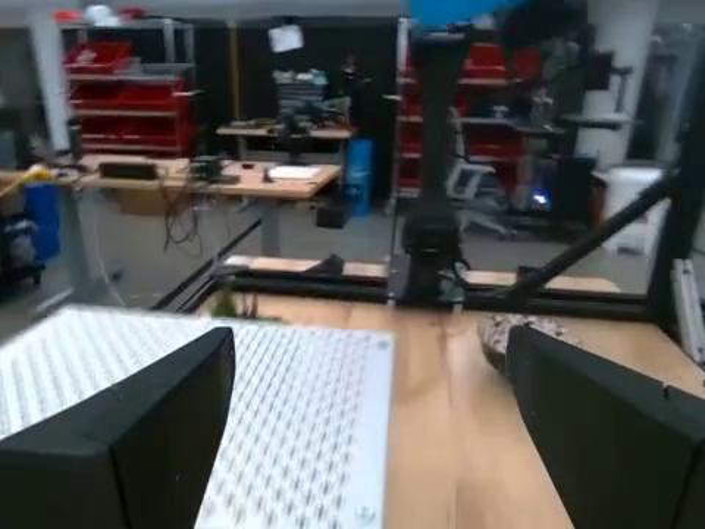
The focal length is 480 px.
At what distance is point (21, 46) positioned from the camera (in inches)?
194.28

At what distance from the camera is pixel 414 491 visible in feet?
1.40

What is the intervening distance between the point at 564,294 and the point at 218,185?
1.67 meters

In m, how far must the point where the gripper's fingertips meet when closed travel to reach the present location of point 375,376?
0.26

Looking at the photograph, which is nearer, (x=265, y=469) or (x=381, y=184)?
(x=265, y=469)

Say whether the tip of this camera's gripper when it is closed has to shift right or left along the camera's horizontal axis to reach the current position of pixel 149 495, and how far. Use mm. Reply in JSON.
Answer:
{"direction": "left", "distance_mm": 34}

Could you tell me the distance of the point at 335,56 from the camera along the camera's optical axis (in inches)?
194.23

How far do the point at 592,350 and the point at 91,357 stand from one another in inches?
24.82

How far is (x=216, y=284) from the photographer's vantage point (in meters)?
0.85

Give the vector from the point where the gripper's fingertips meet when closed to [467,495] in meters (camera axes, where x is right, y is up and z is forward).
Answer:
(0.097, -0.186, 0.314)

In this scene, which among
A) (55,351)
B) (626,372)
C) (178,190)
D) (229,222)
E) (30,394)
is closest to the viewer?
(626,372)

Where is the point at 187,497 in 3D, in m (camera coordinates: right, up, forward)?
(-0.028, -0.040, 0.079)

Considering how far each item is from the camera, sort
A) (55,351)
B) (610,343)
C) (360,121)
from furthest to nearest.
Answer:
(360,121) > (610,343) > (55,351)

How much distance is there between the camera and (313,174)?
239.6 cm

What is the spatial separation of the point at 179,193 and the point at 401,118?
309.5 centimetres

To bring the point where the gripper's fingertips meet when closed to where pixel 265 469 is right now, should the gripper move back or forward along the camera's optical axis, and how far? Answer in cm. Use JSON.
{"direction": "forward", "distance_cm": 15.4}

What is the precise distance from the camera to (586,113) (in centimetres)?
403.8

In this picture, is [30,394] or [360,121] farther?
[360,121]

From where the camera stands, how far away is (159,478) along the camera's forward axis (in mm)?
68

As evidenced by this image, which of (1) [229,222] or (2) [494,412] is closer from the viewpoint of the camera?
(2) [494,412]

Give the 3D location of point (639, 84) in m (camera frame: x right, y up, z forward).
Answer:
(2.387, 1.499, 4.037)

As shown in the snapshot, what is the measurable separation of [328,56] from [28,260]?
11.206 ft

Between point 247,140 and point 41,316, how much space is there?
2.75 m

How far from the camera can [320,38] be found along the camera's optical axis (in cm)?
491.0

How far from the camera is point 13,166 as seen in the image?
7.955 ft

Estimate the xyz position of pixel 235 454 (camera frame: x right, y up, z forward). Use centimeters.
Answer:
(-6.9, -11.1, 27.4)

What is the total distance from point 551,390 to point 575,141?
179.14 inches
